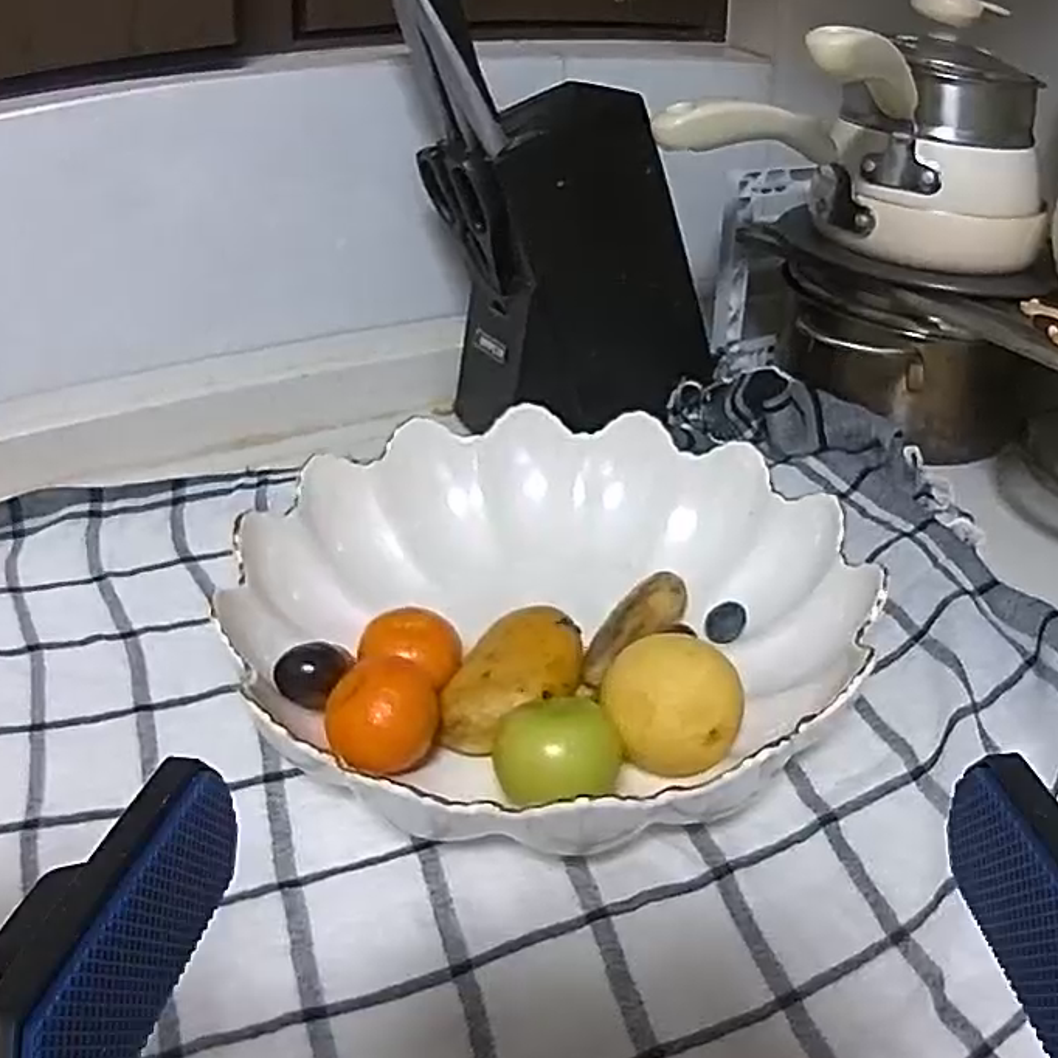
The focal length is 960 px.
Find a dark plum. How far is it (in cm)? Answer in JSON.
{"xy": [311, 674], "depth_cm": 36.9}
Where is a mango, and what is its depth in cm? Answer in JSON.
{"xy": [512, 666], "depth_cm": 38.2}
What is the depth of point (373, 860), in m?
0.344
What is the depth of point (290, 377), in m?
0.628
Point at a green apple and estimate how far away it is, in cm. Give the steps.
Pixel: (559, 748)
Edges: (491, 762), (618, 739)
Span in the image = sqrt((618 - 491)**2 + (762 - 739)**2) = 129 px
Physical span ~ 4.7 cm
Depth = focal length * physical span / span in the image = 960 * 4.7 / 129 = 35.0 cm
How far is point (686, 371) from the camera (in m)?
0.652
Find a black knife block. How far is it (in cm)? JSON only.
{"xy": [579, 259], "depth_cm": 57.0}
